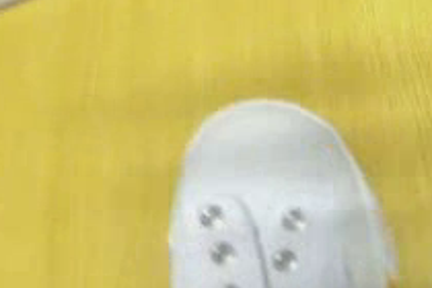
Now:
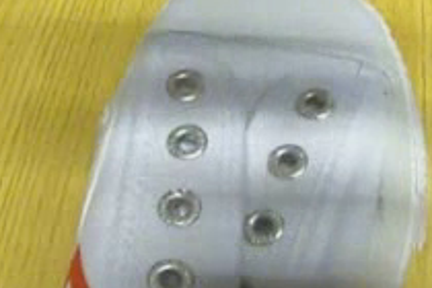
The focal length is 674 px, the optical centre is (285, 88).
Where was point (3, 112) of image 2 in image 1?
[106, 200]
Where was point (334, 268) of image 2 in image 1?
[332, 268]
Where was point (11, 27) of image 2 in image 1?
[90, 137]
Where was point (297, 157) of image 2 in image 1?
[294, 206]
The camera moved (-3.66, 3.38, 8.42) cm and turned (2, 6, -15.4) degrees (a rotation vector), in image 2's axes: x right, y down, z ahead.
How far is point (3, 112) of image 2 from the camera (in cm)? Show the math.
In image 1: (106, 200)
Lens distortion: too large to triangulate
Depth ≈ 21.3 cm
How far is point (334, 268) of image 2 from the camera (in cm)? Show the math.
In image 1: (332, 268)
Lens distortion: too large to triangulate
Depth ≈ 13.4 cm
